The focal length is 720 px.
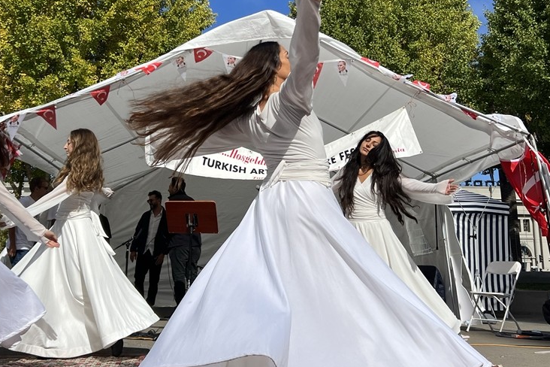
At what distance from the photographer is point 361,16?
25.8 m

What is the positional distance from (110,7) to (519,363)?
16170mm

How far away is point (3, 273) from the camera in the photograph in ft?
17.9

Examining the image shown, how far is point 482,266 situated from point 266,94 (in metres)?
11.1

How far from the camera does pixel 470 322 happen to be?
33.8 feet

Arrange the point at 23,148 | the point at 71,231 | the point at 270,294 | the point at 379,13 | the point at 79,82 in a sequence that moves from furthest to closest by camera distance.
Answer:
the point at 379,13 → the point at 79,82 → the point at 23,148 → the point at 71,231 → the point at 270,294

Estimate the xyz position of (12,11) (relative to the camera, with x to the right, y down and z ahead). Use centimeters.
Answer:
(-750, -490, 2000)

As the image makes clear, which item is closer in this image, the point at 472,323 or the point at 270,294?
the point at 270,294

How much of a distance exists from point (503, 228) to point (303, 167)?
11539 millimetres

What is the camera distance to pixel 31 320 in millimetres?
5457

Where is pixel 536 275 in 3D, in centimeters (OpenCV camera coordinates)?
(1183, 415, 3303)

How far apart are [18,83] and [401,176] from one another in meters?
15.5

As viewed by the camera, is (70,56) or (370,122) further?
(70,56)

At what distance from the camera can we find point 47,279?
700 centimetres

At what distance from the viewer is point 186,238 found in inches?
436

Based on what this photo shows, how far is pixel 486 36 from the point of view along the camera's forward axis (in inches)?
840

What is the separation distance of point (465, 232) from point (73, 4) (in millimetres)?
12719

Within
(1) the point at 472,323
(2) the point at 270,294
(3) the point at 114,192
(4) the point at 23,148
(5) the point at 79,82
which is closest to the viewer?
(2) the point at 270,294

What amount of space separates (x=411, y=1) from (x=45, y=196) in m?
21.3

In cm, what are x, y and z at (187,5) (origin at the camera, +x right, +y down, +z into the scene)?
(-282, -572, 2275)

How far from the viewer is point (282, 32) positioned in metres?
8.32

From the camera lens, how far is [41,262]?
7072mm

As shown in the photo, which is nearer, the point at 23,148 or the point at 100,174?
the point at 100,174
